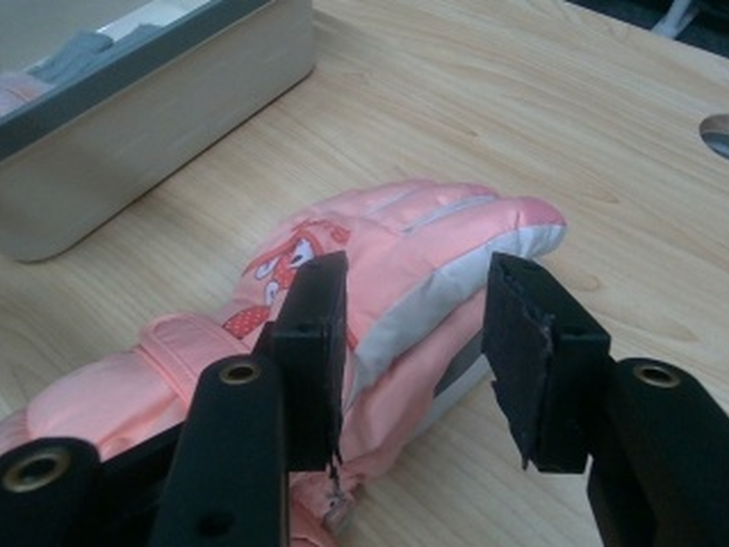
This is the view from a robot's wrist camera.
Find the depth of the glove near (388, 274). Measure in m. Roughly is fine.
Roughly 0.17 m.
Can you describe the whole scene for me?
Black gripper jaws are positioned over padded pink handwear with pale side panels and a red cartoon print, resting on a light wood-grain table. A pale bin with a grey rim sits at the upper left with some fabric inside. A round hole in the tabletop is partly visible at the right edge.
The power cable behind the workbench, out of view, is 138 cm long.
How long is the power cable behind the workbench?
138 cm
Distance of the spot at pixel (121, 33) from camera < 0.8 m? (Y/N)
Y.
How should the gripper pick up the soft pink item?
Close the jaws gently around a thick padded part and lift slowly so the fabric doesn't slip or snag.
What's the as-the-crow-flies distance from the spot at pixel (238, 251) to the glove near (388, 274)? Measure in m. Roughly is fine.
Roughly 0.14 m.
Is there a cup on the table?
No, there is no cup in view.
